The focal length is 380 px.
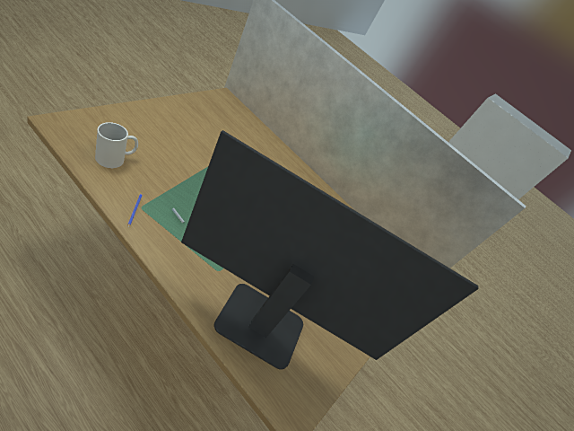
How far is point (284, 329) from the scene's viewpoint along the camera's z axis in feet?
3.404

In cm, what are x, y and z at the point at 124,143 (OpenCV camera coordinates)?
(-48.4, -21.5, 113.1)

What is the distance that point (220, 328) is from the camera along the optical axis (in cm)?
96.5

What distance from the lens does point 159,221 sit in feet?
3.657

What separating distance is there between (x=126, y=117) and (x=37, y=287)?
2.639 ft

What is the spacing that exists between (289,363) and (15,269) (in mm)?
1265

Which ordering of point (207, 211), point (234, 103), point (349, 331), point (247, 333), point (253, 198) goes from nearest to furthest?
point (253, 198) → point (207, 211) → point (349, 331) → point (247, 333) → point (234, 103)

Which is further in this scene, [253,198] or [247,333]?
[247,333]

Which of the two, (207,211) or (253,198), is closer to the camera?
(253,198)

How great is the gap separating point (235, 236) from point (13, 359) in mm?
1100

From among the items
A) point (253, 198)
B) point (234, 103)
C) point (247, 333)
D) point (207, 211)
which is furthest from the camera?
point (234, 103)

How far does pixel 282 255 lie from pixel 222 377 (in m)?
1.014

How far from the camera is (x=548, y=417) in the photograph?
7.284 ft

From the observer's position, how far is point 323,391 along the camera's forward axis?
3.210 ft

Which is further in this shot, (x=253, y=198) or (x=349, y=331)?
(x=349, y=331)

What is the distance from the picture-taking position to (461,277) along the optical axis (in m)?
0.711

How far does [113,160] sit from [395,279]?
2.917 feet

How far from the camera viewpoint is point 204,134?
1.467 metres

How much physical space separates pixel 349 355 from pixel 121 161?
89.7 centimetres

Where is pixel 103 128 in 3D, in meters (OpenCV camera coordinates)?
(-0.549, -0.259, 1.139)

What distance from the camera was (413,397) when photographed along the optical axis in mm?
1934

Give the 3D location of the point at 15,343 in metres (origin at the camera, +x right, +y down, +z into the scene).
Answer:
(-0.992, 0.467, 1.391)

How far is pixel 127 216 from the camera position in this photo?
1.081 meters
